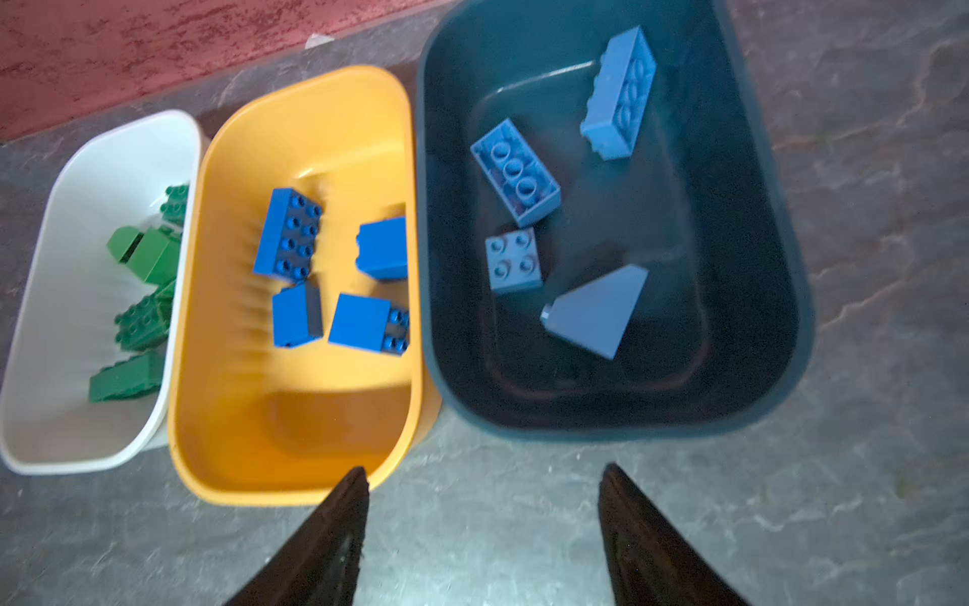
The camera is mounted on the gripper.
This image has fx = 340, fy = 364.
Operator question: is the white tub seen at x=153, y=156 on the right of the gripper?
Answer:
no
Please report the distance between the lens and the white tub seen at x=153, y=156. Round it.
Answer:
12 inches
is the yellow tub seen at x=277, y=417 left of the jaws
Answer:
yes
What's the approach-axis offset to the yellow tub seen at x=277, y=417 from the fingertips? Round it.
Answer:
5 inches
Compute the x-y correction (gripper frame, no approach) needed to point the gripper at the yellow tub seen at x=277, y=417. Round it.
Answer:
left by 6 inches / down by 4 inches
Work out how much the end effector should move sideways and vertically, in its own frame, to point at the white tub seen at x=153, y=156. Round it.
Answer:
left by 11 inches / up by 2 inches
